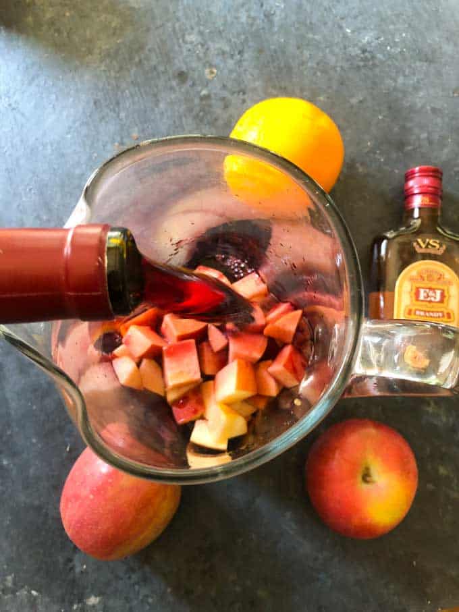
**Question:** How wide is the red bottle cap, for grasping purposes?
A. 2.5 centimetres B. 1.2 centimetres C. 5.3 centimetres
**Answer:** A. 2.5 centimetres

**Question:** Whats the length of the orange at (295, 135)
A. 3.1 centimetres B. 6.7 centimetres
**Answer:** B. 6.7 centimetres

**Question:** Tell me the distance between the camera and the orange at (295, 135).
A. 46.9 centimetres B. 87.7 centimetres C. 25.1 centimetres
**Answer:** A. 46.9 centimetres

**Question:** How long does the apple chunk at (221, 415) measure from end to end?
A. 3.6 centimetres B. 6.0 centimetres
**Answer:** A. 3.6 centimetres

